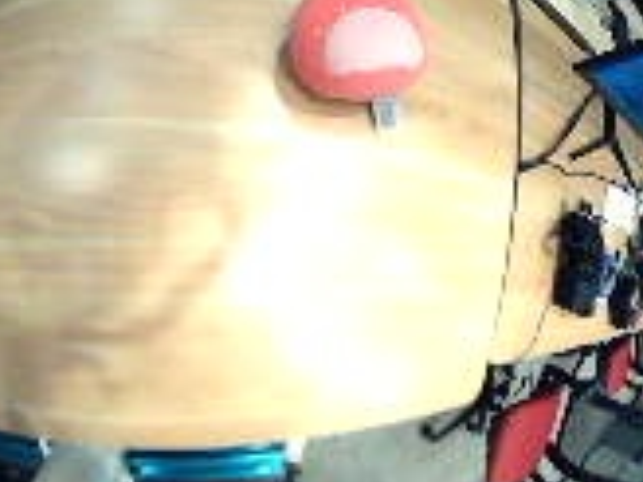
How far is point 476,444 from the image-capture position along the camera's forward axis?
1.44m

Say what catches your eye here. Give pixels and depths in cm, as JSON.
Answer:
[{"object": "light wooden table", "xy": [178, 190], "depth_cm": 24.9}, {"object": "pink-red rounded toy", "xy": [358, 37], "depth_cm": 20.0}]

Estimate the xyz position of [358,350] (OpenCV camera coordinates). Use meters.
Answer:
(0.039, 0.120, 0.307)

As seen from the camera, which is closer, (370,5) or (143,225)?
(370,5)

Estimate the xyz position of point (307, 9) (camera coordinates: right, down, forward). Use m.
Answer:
(-0.016, -0.189, 0.205)

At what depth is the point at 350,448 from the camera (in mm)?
1171

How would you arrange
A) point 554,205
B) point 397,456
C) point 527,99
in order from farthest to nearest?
point 397,456 > point 554,205 > point 527,99

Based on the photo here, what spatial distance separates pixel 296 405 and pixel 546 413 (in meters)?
1.24

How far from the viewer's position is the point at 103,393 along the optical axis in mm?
234

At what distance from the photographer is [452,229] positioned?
33.4cm

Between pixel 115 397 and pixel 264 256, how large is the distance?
21.1 centimetres

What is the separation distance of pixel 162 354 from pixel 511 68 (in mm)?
576

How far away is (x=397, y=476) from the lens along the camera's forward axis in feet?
4.16

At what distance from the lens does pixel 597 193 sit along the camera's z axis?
1.684 feet

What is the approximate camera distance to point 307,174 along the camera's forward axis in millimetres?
281

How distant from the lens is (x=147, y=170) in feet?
0.79

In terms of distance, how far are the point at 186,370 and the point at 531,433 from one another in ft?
4.32

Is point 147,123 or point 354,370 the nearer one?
point 147,123
